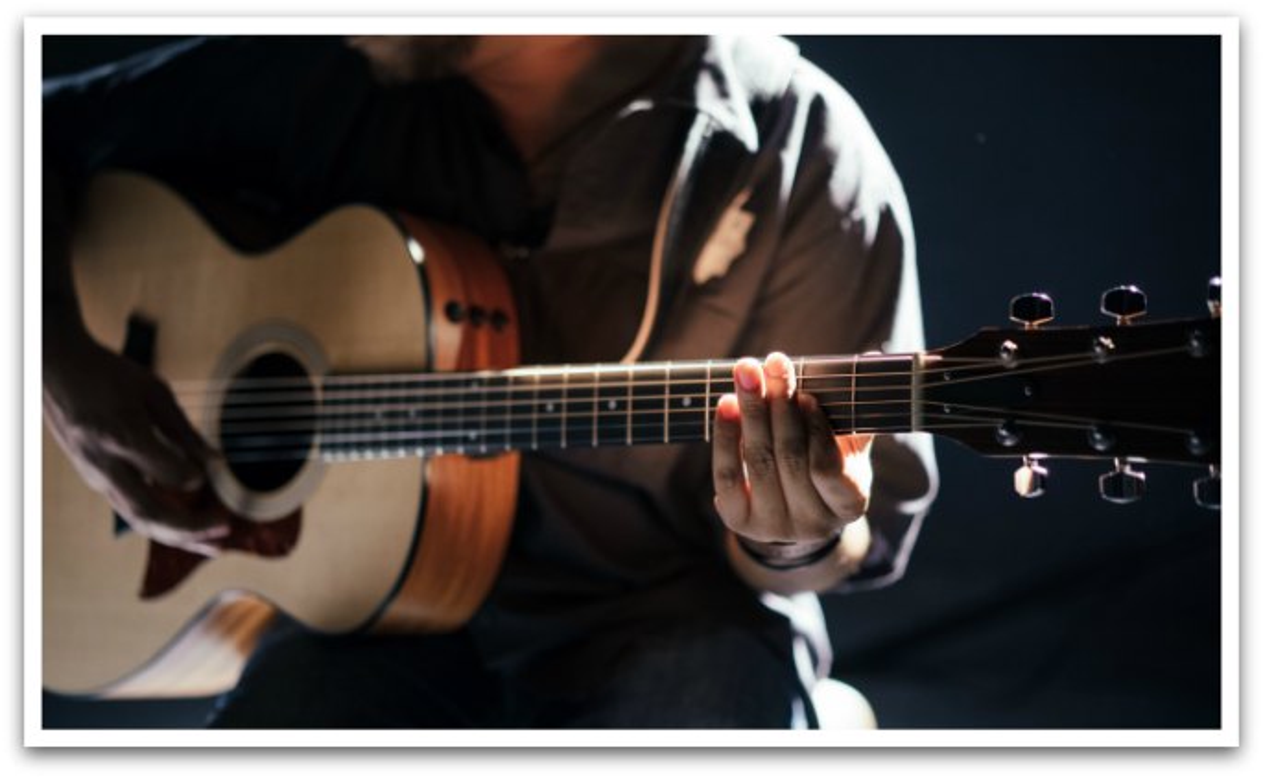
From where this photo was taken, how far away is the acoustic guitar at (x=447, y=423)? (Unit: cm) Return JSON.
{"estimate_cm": 122}

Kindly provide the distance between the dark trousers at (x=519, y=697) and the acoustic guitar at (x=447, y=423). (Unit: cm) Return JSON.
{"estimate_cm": 22}

